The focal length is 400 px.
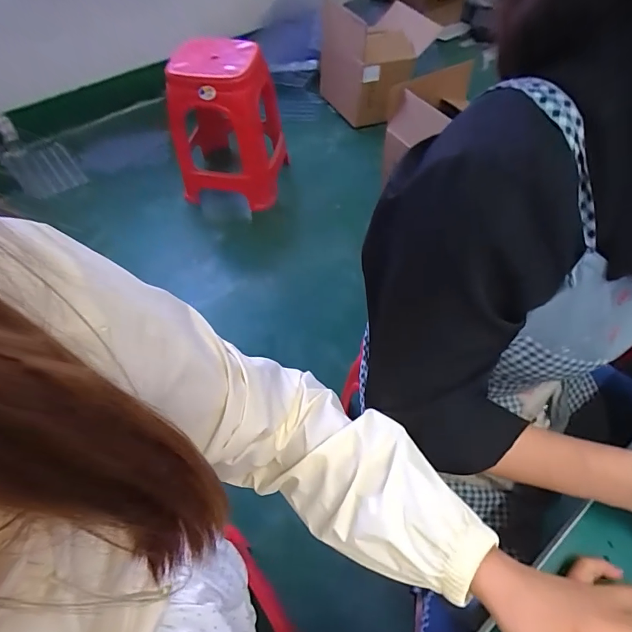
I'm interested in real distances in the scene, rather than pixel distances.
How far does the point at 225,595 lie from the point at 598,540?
410 mm

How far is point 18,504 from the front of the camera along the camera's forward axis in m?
0.159

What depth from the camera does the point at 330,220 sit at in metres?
1.578

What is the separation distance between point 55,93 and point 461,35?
202.6cm

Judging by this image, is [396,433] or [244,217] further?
[244,217]

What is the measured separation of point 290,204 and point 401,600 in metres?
1.375

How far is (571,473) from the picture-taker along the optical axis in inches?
12.29

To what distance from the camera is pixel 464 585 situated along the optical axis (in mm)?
273

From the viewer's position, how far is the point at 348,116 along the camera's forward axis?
207.9 centimetres

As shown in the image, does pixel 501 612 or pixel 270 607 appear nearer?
pixel 501 612

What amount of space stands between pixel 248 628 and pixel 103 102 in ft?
6.035

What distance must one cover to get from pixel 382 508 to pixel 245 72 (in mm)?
1331

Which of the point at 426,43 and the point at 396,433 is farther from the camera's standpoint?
the point at 426,43

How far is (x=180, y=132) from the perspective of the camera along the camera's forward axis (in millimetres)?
1419

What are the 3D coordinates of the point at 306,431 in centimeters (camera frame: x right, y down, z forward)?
(-0.9, 10.2, 35.0)

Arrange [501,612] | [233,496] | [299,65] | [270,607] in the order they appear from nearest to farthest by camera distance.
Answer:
1. [501,612]
2. [270,607]
3. [233,496]
4. [299,65]

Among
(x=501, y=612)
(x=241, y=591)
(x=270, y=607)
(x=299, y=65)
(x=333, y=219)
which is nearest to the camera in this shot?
(x=501, y=612)

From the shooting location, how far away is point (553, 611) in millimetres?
249

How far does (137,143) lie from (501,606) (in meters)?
1.827

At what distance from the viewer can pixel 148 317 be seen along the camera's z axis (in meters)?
0.240

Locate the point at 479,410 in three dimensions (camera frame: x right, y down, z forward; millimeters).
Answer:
(137, 79, 327)

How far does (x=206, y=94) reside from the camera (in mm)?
1254

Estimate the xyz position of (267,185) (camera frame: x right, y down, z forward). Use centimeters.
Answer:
(-17.5, -47.8, 147.5)
